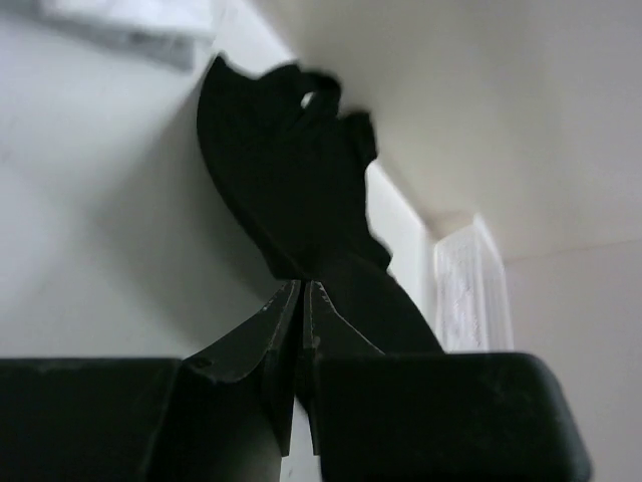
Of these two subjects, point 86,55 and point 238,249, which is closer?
point 86,55

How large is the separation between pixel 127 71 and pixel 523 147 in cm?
62.1

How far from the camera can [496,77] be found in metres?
0.567

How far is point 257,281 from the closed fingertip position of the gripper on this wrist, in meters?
0.267

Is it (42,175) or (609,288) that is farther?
(609,288)

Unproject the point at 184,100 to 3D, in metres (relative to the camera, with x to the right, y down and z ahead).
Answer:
(-0.126, -0.142, 0.380)

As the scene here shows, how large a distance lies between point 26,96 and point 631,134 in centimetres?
78.3

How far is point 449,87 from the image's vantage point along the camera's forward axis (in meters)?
0.595

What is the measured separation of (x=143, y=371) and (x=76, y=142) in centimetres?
31.5

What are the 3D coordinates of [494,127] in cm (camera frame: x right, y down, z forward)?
(29.9, -19.8, 64.3)

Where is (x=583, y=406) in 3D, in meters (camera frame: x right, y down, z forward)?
(0.533, 0.315, 0.764)

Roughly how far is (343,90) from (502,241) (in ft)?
1.808

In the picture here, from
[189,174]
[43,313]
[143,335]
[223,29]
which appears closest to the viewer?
[43,313]

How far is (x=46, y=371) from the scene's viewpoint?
3.3 cm

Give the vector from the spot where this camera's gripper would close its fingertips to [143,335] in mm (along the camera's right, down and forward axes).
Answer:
(-126, 52, 150)

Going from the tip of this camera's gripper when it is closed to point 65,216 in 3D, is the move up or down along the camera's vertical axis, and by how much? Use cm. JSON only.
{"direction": "up", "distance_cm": 3.8}

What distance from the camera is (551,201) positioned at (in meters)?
0.776

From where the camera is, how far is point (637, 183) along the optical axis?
27.32 inches

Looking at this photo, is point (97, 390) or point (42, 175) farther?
point (42, 175)

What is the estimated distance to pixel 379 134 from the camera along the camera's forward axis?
0.697 meters

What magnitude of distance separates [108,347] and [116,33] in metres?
0.251

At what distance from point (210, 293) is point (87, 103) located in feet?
0.600

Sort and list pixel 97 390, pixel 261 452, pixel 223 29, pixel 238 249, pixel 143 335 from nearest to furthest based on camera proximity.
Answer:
pixel 97 390, pixel 261 452, pixel 143 335, pixel 238 249, pixel 223 29

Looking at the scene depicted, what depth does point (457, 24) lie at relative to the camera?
51.1 centimetres

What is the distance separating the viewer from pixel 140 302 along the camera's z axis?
0.994ft

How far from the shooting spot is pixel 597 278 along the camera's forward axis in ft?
2.788

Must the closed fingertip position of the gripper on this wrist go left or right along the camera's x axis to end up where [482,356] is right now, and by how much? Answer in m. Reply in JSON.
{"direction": "right", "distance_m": 0.019}
